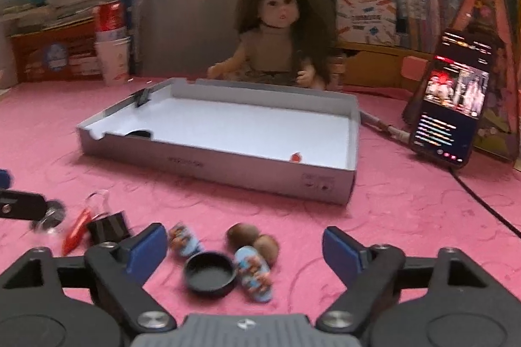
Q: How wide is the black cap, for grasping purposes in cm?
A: 3.3 centimeters
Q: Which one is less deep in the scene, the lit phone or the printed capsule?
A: the printed capsule
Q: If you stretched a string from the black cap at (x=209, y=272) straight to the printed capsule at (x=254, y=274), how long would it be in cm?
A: 3.0 centimeters
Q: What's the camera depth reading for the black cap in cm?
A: 19.4 centimeters
